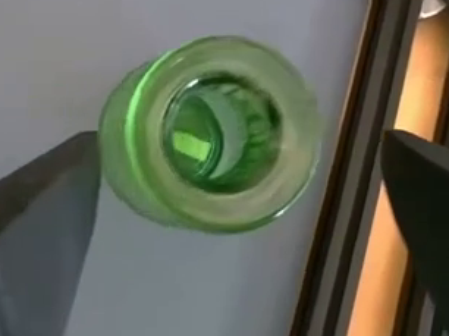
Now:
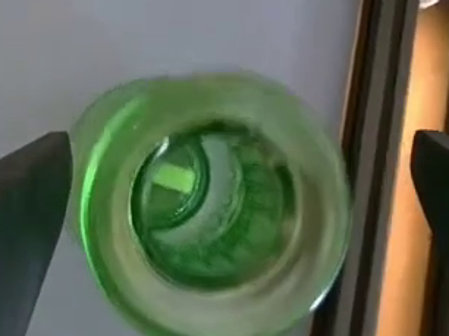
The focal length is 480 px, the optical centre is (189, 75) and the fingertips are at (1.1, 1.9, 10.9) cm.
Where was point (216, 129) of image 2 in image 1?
[222, 81]
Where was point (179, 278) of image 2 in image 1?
[196, 180]
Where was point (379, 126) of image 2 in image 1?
[374, 118]
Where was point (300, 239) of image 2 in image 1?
[283, 155]
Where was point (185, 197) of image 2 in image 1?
[202, 162]
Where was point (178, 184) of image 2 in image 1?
[197, 154]
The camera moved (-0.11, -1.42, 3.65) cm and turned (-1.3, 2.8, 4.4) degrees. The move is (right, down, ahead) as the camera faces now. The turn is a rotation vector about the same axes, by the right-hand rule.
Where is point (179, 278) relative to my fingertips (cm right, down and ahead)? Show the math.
In image 1: (196, 180)
Lens distortion: small
With the camera's turn undone = (196, 180) rotated by (1.3, -2.8, -4.4) degrees = (180, 169)
Disparity in y = 169 − 278 = -109 px
Pixels from centre = 169 − 75 = 94 px
Depth = (focal length × move down − pixels from centre × move ahead) ÷ disparity = (480 × (-1.42) − 94 × 3.65) ÷ (-109) = (-681.6 − 343.1) ÷ (-109) = -1024.7 ÷ (-109) = 9.4 cm
Right of the camera = (x − centre x) × depth ÷ focal length = (179 − 189) × 9.4 ÷ 480 = -0.2 cm
Down from the camera = (y − centre y) × depth ÷ focal length = (278 − 75) × 9.4 ÷ 480 = 4.0 cm
Offset = (right, down, depth) − fingertips = (-0.2, 4.0, 9.4) − (1.1, 1.9, 10.9) = (-1.3, 2.1, -1.5) cm
Is that point where the fingertips would close? maybe
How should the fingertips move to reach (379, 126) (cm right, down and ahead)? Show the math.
In image 1: (374, 118)
Lens distortion: small
With the camera's turn undone = (374, 118) rotated by (1.3, -2.8, -4.4) degrees = (350, 93)
Disparity in y = 93 − 126 = -33 px
Pixels from centre = 93 − 75 = 18 px
Depth = (focal length × move down − pixels from centre × move ahead) ÷ disparity = (480 × (-1.42) − 18 × 3.65) ÷ (-33) = (-681.6 − 65.7) ÷ (-33) = -747.3 ÷ (-33) = 22.6 cm
Right of the camera = (x − centre x) × depth ÷ focal length = (379 − 189) × 22.6 ÷ 480 = 8.9 cm
Down from the camera = (y − centre y) × depth ÷ focal length = (126 − 75) × 22.6 ÷ 480 = 2.4 cm
Offset = (right, down, depth) − fingertips = (8.9, 2.4, 22.6) − (1.1, 1.9, 10.9) = (7.8, 0.5, 11.7) cm
Is that point where the fingertips would close? no
